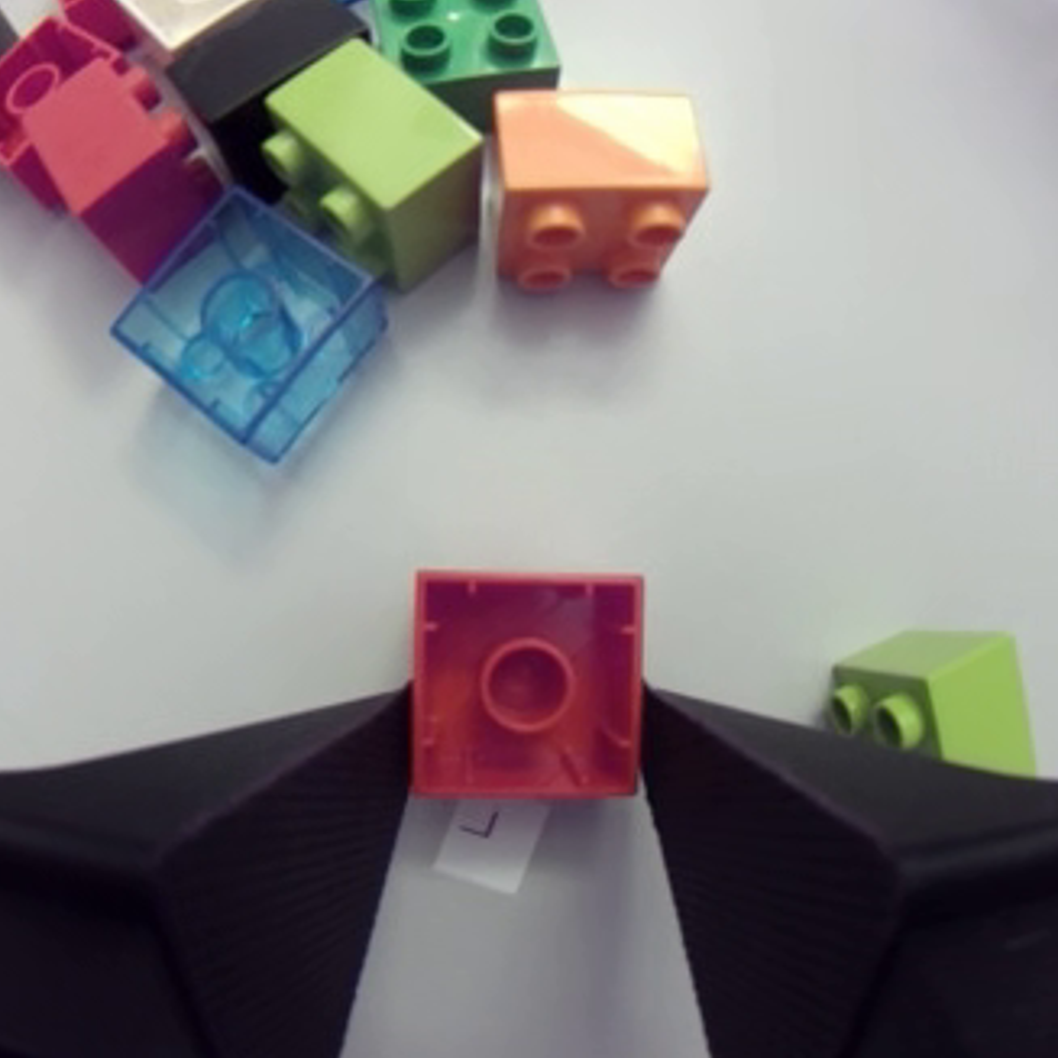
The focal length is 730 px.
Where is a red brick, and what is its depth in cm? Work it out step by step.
Position in the image: (529, 671)
Opposite edges: (527, 577), (527, 797)
Apparent span = 797 - 577 = 220 px
True span ~ 3.0 cm
Distance from the camera = focal length * true span / apparent span = 730 * 3.0 / 220 = 10.0 cm
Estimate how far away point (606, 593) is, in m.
0.098
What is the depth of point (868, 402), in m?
0.132
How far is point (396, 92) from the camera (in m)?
0.099
